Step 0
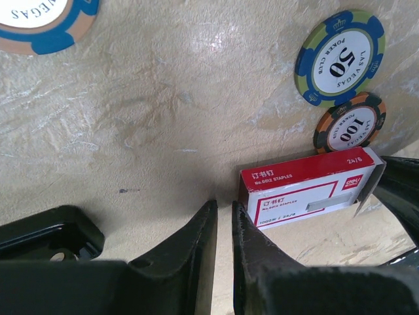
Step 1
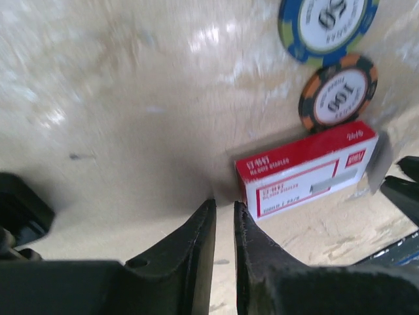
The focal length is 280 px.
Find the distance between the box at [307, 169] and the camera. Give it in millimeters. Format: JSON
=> {"answer_mm": 126}
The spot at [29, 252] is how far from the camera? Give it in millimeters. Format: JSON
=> {"answer_mm": 104}
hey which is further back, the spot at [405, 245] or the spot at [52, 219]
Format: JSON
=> {"answer": "spot at [405, 245]"}
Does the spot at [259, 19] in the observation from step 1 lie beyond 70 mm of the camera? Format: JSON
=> {"answer": true}
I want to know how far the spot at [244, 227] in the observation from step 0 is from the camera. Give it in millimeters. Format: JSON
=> {"answer_mm": 103}
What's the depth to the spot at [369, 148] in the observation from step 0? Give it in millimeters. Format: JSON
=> {"answer_mm": 142}
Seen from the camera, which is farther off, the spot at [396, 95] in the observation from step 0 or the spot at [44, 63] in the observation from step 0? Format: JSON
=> {"answer": "spot at [396, 95] in the observation from step 0"}
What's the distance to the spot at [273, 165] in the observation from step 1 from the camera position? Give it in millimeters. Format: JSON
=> {"answer_mm": 125}
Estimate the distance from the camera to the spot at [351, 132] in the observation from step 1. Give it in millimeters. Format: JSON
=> {"answer_mm": 128}
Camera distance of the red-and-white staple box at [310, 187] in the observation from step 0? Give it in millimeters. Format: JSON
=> {"answer_mm": 132}
